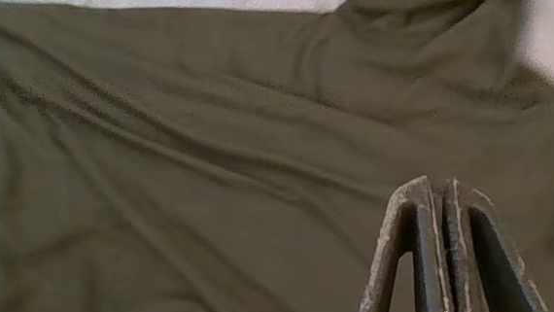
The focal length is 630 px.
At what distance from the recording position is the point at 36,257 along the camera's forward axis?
0.578 metres

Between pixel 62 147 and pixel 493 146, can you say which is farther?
pixel 62 147

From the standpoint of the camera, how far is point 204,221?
0.547 m

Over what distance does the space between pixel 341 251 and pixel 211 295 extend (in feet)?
0.363

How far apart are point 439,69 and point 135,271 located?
1.045 feet

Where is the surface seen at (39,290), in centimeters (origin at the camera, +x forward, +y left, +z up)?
(56.4, 20.1, -11.7)

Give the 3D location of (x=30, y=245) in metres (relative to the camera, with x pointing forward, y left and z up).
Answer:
(0.581, 0.212, -0.080)

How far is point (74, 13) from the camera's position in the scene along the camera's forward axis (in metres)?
0.712

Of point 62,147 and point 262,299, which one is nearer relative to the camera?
point 262,299

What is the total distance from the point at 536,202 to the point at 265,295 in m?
0.228

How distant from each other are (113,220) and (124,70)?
16.2 cm

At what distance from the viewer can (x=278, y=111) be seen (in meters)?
0.579

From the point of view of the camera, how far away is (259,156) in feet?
1.835

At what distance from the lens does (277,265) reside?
0.511 m

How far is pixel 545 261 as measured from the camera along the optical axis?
439 millimetres

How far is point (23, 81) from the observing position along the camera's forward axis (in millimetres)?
671

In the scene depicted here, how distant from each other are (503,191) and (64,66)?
1.475 feet

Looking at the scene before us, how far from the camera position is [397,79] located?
568 mm

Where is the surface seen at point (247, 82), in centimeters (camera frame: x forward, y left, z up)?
(60.7, 2.5, 6.8)

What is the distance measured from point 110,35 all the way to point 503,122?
0.408 metres
